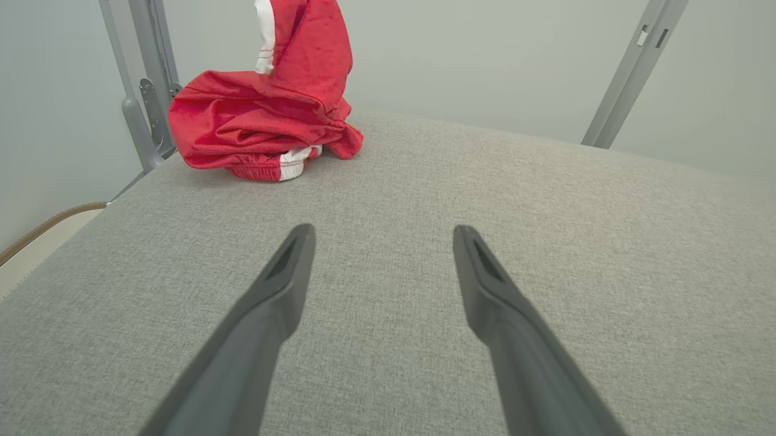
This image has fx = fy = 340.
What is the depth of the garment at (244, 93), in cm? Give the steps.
Physical span: about 17.1 cm
Endpoints: (169, 119), (352, 58)
Apparent span = sqrt((352 - 169)^2 + (119 - 58)^2) = 193 px
Distance from the camera = focal length * physical span / apparent span = 340 * 17.1 / 193 = 30.1 cm
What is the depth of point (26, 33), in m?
0.472
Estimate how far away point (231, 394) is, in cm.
6.1
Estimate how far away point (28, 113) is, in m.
0.493
